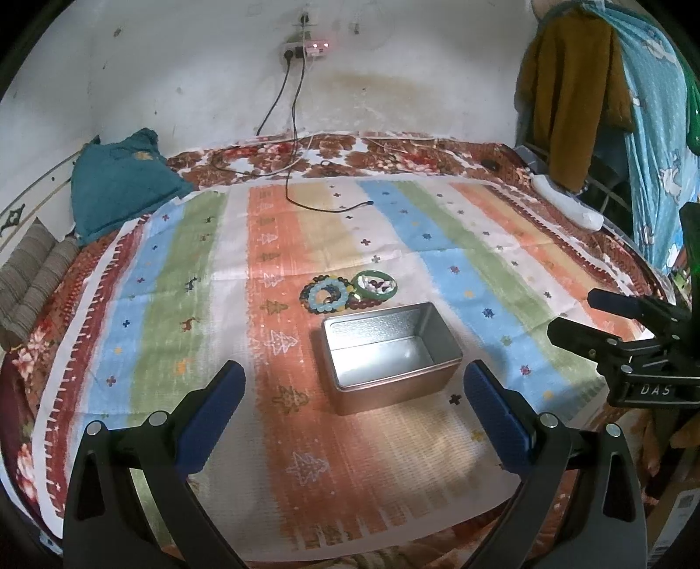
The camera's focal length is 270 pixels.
depth to the surface at column 191, row 86: 67 centimetres
depth to the surface at column 224, row 237: 51 centimetres
depth to the surface at column 275, row 272: 44 centimetres
depth to the surface at column 146, row 336: 31 centimetres
depth to the surface at column 354, row 240: 53 centimetres
depth to the surface at column 560, row 404: 28 centimetres
distance camera to the surface at column 474, row 263: 51 centimetres
